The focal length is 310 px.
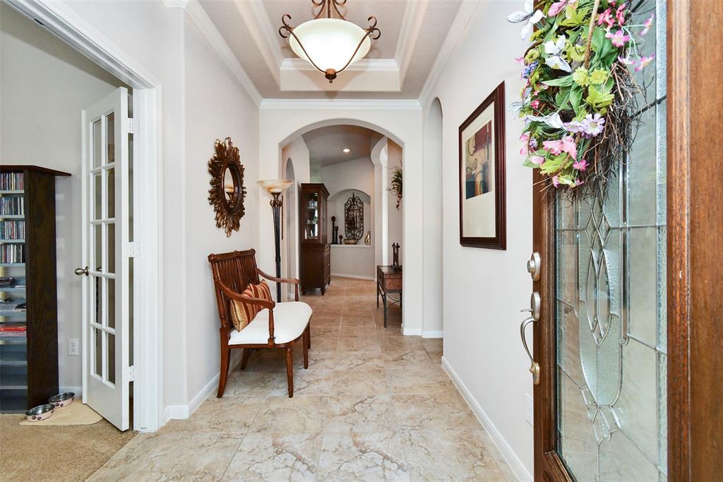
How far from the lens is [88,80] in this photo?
2.26 metres

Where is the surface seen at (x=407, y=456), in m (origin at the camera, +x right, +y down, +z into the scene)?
(0.25, 1.17, 1.69)

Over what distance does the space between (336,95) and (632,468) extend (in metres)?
3.59

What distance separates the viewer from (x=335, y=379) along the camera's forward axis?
8.48ft

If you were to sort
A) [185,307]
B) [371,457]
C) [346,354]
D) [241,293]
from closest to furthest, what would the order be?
[371,457] → [185,307] → [241,293] → [346,354]

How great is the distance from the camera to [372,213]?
26.8 ft

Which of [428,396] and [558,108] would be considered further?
[428,396]

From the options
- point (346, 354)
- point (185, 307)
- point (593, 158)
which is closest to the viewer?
point (593, 158)

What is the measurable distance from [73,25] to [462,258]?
96.7 inches

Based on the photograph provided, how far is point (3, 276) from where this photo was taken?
7.21ft

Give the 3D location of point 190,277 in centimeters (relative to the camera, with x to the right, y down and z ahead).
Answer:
(-117, 25, 213)

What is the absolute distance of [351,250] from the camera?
8.88 m

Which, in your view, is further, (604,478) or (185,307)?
(185,307)

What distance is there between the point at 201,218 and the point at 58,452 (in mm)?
1532

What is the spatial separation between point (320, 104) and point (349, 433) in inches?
127

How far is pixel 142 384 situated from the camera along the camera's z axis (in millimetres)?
1914

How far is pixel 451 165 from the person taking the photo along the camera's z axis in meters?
2.57

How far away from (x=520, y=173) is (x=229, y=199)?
7.51ft

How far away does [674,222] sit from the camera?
477mm

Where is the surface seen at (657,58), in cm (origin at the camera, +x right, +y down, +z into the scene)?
(53, -33, 56)

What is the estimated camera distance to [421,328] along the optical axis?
369cm

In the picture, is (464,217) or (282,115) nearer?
(464,217)

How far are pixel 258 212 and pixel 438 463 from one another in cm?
289
